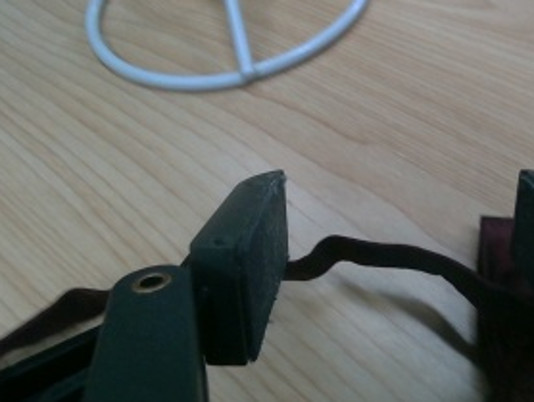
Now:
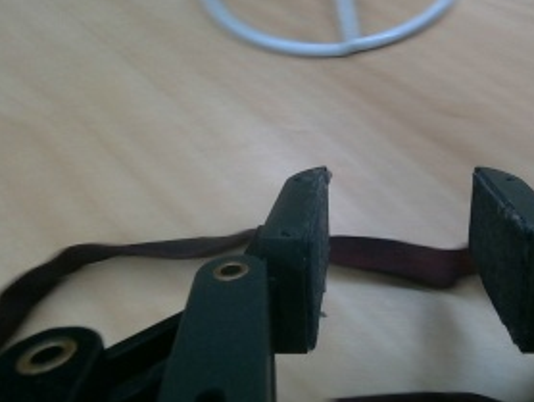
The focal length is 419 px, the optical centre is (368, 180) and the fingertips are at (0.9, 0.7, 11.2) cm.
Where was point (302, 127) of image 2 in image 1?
[192, 176]
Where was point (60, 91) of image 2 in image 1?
out of view
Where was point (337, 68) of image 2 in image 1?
[233, 101]
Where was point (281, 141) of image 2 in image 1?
[167, 196]
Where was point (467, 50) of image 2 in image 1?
[381, 63]
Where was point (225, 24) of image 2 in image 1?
[110, 64]
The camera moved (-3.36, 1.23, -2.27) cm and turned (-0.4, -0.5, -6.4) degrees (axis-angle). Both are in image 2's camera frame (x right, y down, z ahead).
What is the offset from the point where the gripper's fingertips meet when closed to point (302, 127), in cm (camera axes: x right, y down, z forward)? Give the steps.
In image 1: (192, 176)
Lens distortion: small
Corrected for the turn = (192, 176) rotated by (0.4, 0.5, 6.4) degrees = (198, 154)
Parallax in x = 198 - 302 = -104 px
Pixels from centre = 198 - 368 = -170 px
Depth = (focal length · move right - pixels from centre · move ahead) / parallax = (419 · (-3.36) - (-170) · (-2.27)) / (-104) = (-1407.84 - 385.9) / (-104) = -1793.74 / (-104) = 17.2 cm
Right of the camera = (x - centre x) · depth / focal length = (302 - 368) · 17.2 / 419 = -2.7 cm
Down from the camera = (y - centre y) · depth / focal length = (127 - 180) · 17.2 / 419 = -2.2 cm
Offset = (right, down, depth) - fingertips = (-2.7, -2.2, 17.2) - (0.9, 0.7, 11.2) = (-3.6, -2.9, 6.0) cm
Would closing now pinch that exact spot? no
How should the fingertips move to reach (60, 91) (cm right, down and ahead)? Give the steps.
In image 1: out of view, so can't triangulate
Depth by eye ≈ 18.3 cm
Right of the camera = (x - centre x) · depth / focal length = (60 - 368) · 18.3 / 419 = -13.5 cm
Down from the camera = (y - centre y) · depth / focal length = (91 - 180) · 18.3 / 419 = -3.9 cm
Offset = (right, down, depth) - fingertips = (-13.5, -3.9, 18.3) - (0.9, 0.7, 11.2) = (-14.4, -4.6, 7.1) cm
Would closing now pinch that exact spot? no
